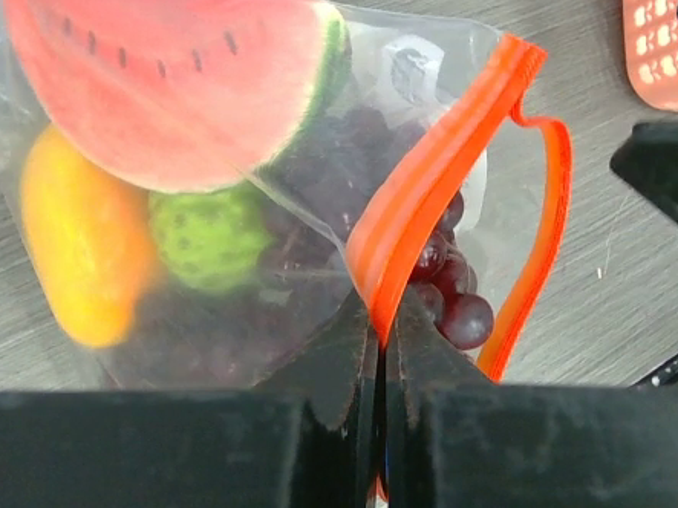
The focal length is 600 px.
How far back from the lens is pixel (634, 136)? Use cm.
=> 11.6 cm
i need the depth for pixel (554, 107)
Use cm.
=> 43.6 cm
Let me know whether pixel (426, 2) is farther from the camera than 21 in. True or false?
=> False
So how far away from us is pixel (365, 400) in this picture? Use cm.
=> 8.4 cm
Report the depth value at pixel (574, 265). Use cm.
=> 44.4 cm
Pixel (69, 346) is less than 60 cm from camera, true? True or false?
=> True
